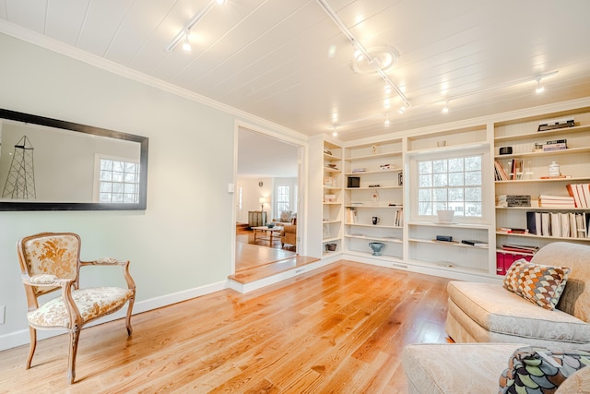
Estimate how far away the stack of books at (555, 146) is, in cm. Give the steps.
Opposite edges: (542, 147), (567, 144)
Actual size: about 31.5 cm
Apparent size = sqrt((567 - 542)^2 + (147 - 144)^2) = 25 px
Focal length: about 240 px
Distance = focal length * actual size / apparent size = 240 * 31.5 / 25 = 302.4 cm
